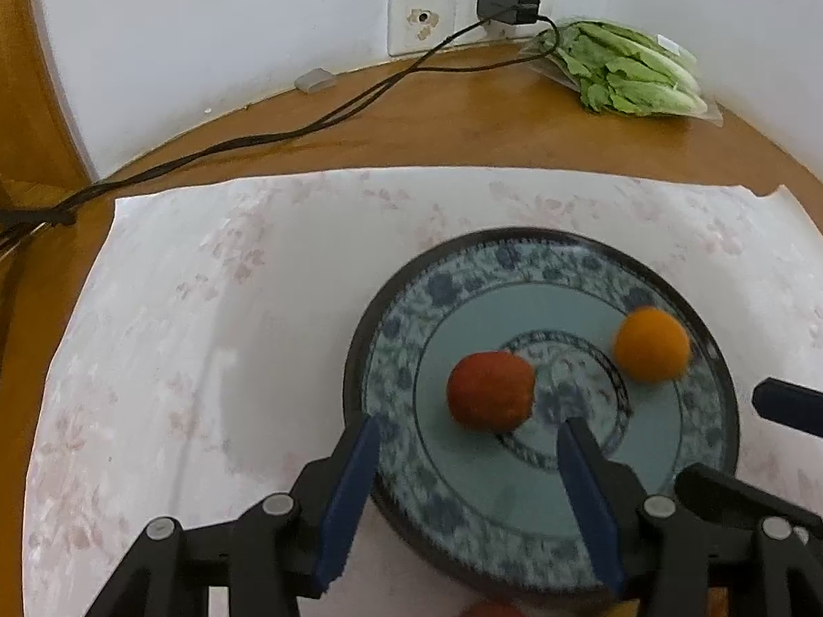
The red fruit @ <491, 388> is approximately 3.2 cm in width.
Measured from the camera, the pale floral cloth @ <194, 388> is 15.9 cm away.
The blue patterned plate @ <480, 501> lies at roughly 14.6 cm from the camera.
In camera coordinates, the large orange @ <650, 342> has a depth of 16.6 cm.
